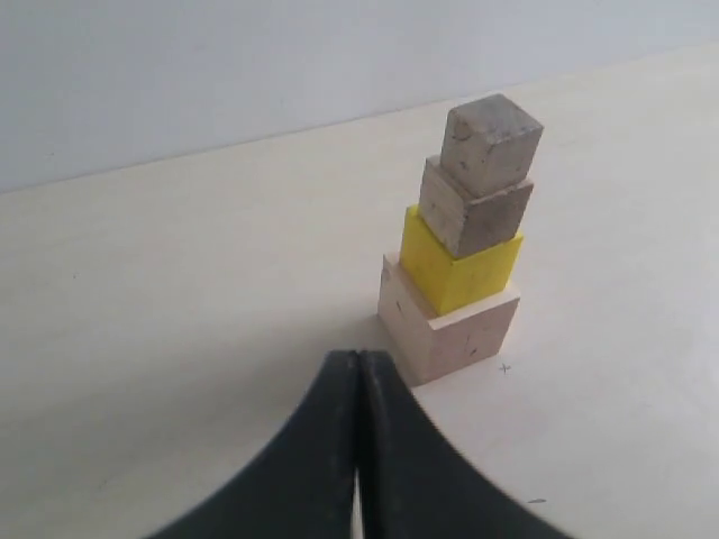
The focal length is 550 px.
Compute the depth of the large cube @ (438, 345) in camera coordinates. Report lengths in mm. 416
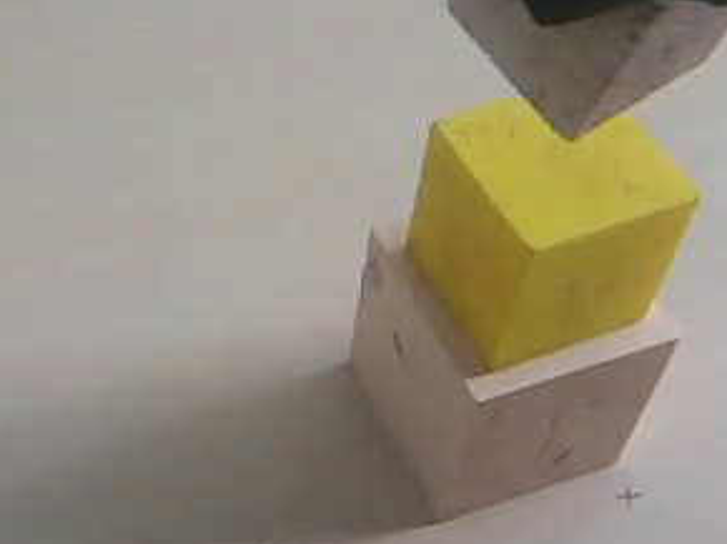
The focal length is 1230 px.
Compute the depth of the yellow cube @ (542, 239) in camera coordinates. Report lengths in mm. 354
